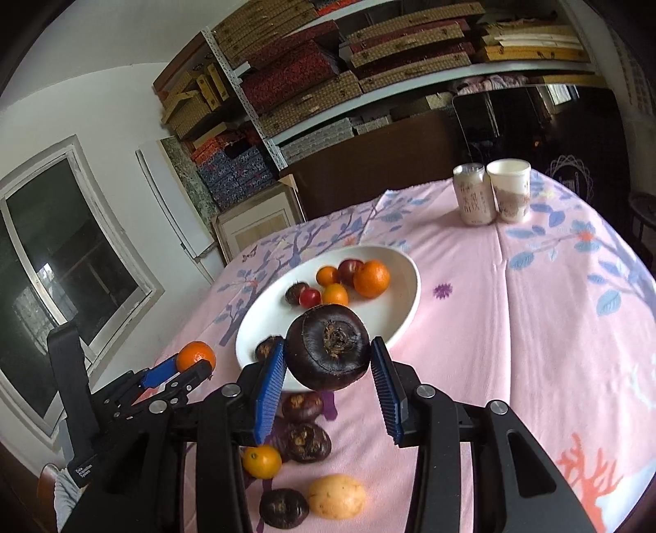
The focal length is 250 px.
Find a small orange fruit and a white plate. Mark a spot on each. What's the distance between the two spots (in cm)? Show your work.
Small orange fruit: at (372, 278), depth: about 30.2 cm
White plate: at (386, 315), depth: about 28.6 cm
Difference in the image plane: about 4.5 cm
Depth difference = 30.2 - 28.6 = 1.6 cm
Distance = sqrt(difference in the image plane^2 + depth difference^2) = sqrt(4.5^2 + 1.6^2) = 4.8 cm
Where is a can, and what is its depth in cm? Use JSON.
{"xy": [472, 184], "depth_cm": 31.0}
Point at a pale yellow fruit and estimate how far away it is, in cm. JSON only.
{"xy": [338, 496], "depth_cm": 12.6}
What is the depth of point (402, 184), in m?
1.066
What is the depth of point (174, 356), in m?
0.219
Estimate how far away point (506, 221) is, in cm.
31.4
